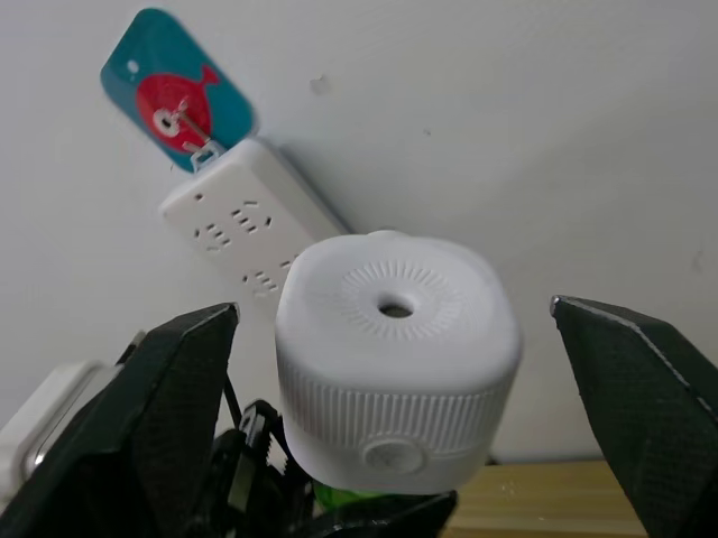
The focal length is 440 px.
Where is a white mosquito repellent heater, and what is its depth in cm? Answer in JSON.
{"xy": [399, 339], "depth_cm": 8.7}
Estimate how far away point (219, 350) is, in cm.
9.2
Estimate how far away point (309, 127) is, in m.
0.242
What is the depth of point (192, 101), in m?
0.250
